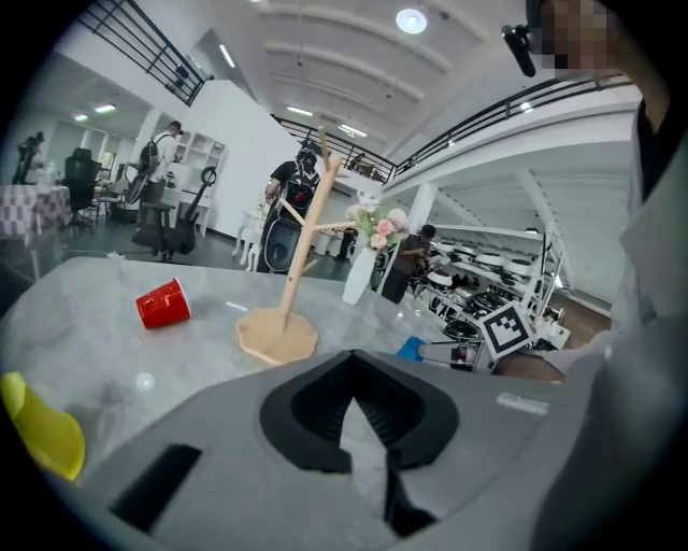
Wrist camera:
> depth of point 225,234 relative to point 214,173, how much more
1835 millimetres
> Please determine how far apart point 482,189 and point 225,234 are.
5127 millimetres
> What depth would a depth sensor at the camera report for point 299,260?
263 millimetres
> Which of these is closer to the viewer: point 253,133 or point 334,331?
Point 334,331
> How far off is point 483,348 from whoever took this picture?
184 millimetres
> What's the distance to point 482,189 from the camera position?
2217 millimetres
